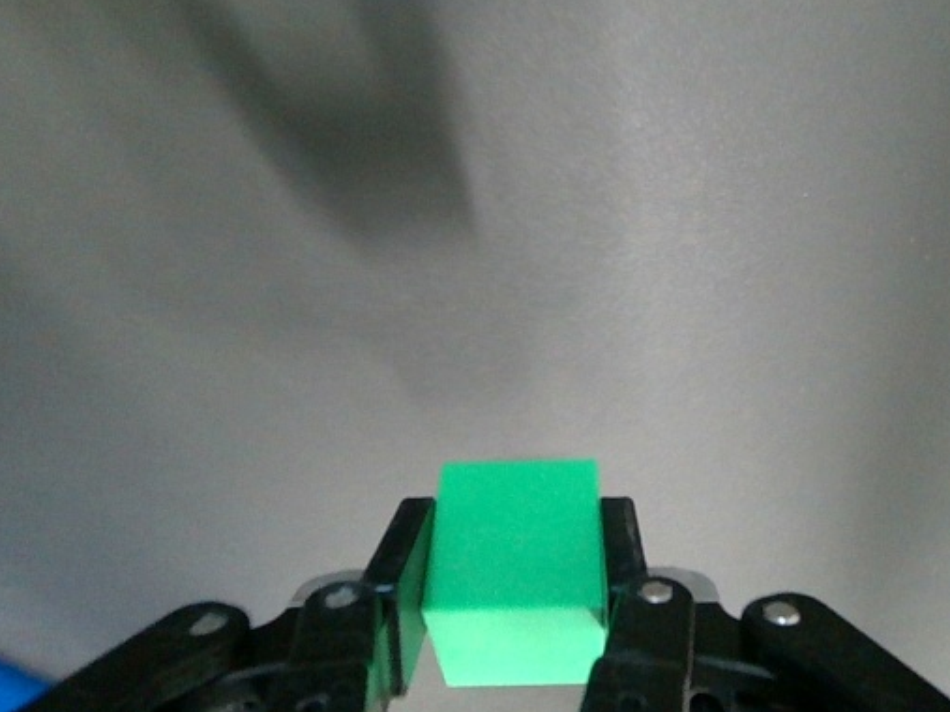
I'm about to grab the green cube. How wide is it? Answer in a sentence. -> The green cube measures 0.033 meters across.
